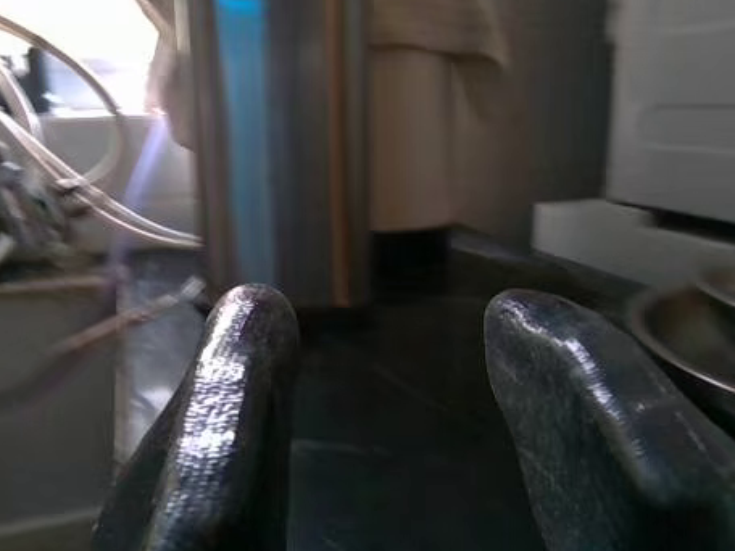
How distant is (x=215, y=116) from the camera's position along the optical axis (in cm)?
37.2

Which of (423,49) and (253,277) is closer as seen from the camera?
(253,277)

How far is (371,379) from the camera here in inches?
12.94

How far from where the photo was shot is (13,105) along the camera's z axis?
0.532 meters

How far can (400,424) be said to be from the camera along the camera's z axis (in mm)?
285

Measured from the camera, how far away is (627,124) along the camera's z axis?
547mm

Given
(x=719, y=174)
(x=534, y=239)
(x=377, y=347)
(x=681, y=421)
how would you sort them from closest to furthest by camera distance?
(x=681, y=421), (x=377, y=347), (x=719, y=174), (x=534, y=239)

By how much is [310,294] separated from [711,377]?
22.3 cm

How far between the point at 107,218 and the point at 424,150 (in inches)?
10.16

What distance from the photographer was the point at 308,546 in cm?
20.7

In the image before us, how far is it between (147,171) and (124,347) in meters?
0.221

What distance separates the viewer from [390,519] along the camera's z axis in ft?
0.725

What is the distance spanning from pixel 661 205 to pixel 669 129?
58 millimetres

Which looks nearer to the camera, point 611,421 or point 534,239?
point 611,421

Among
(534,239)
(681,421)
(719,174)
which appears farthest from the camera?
(534,239)

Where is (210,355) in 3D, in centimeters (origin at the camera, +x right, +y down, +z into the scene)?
(-1.9, 1.0, 7.8)

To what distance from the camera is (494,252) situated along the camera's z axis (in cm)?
57.2

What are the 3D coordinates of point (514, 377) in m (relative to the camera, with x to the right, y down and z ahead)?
(0.020, 0.014, 0.091)

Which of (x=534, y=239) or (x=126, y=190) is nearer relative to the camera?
(x=126, y=190)

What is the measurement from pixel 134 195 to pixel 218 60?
21.7 centimetres

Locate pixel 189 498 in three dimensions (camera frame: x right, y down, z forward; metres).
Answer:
(-0.016, 0.020, 0.057)

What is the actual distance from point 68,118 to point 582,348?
1.817 feet

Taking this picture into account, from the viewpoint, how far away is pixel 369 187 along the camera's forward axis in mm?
402
